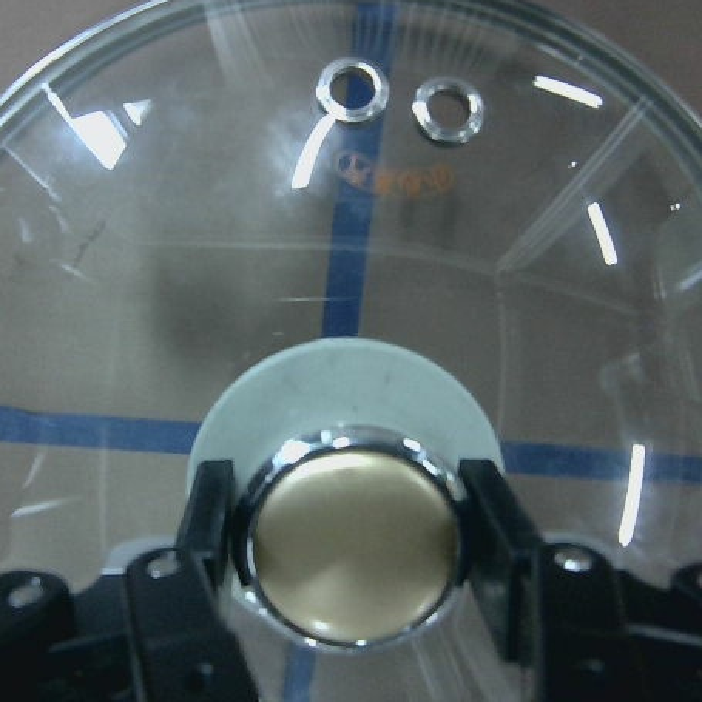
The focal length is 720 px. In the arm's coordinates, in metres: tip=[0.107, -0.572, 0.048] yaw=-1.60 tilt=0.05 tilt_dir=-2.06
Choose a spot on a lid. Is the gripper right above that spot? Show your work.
Lid: at (278, 158)
Where the gripper would land: (348, 504)
Gap right in the picture ≈ -0.013 m
Gap up in the picture ≈ 0.075 m
Picture right, in the arm's axes = (cos(yaw), sin(yaw)) = (cos(-1.60), sin(-1.60)) = (-0.029, -1.000)
Picture up, in the arm's axes = (-sin(yaw), cos(yaw)) = (1.000, -0.029)
Move = gap right × picture right + gap up × picture up = -0.013 × (-0.029, -1.000) + 0.075 × (1.000, -0.029) = (0.075, 0.011) m
Target = tip + move = (0.107, -0.572) + (0.075, 0.011) = (0.182, -0.561) m
Length of the move = √(0.075² + 0.011²) = 0.076 m
Lined up (within 0.02 m)? 0.076 ≥ 0.02, so no
